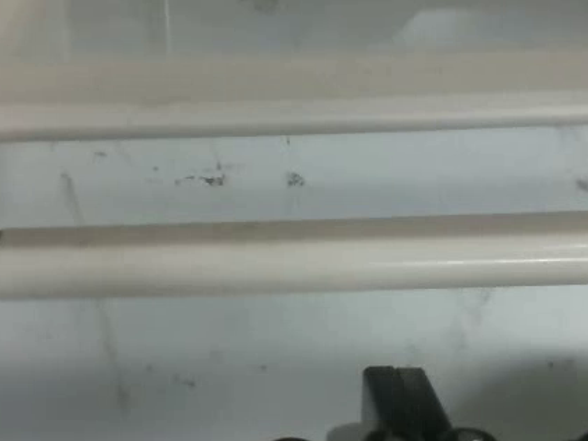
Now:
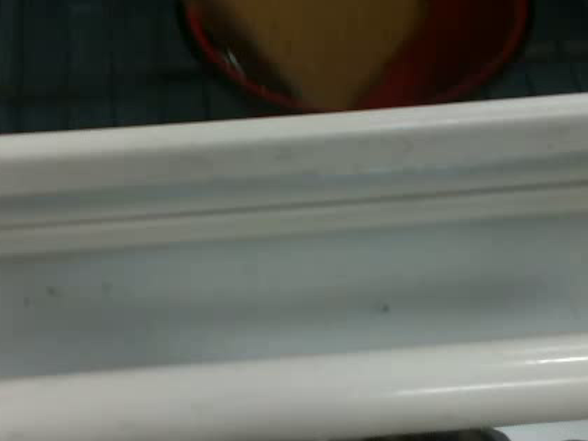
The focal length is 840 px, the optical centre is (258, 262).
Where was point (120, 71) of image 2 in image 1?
out of view
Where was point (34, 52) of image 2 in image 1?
out of view
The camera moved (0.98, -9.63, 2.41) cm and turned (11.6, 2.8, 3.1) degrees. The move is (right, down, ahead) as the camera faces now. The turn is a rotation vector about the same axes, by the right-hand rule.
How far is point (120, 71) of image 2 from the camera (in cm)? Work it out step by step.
Match in image 1: out of view, so can't triangulate
Estimated depth ≈ 51.7 cm
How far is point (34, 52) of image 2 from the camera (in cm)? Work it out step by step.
Match in image 1: out of view, so can't triangulate
Estimated depth ≈ 52.5 cm
